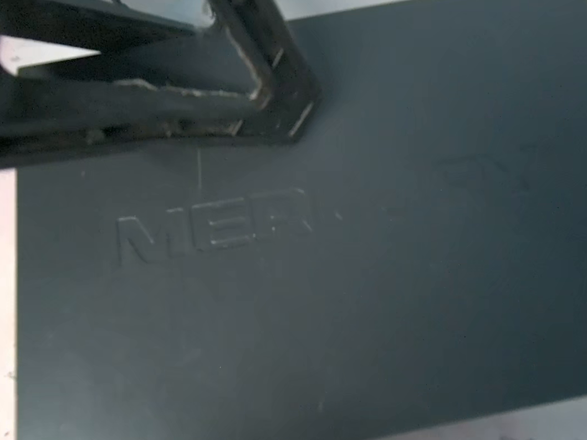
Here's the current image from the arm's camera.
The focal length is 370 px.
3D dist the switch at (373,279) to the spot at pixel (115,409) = 64 mm
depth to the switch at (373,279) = 90 mm
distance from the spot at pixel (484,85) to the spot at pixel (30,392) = 133 mm
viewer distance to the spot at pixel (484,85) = 107 mm
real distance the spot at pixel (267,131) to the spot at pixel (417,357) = 62 mm
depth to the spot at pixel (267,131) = 96 mm
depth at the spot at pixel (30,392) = 78 mm
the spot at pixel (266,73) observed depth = 87 mm
